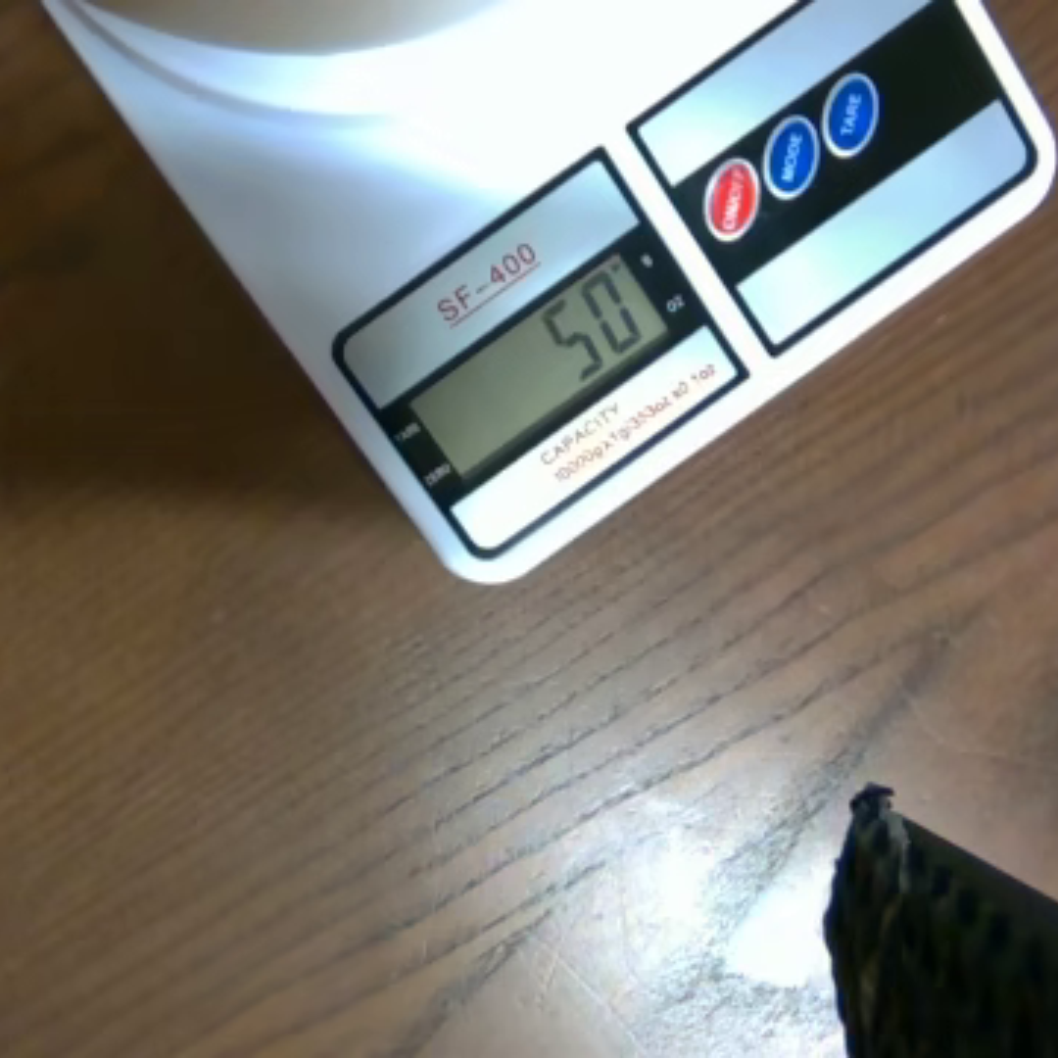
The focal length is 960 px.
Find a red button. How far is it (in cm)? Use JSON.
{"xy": [733, 192], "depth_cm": 19.1}
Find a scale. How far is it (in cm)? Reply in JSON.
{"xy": [571, 210], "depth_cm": 19.0}
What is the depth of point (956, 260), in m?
0.20
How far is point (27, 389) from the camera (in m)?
0.21
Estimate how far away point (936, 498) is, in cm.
21.2
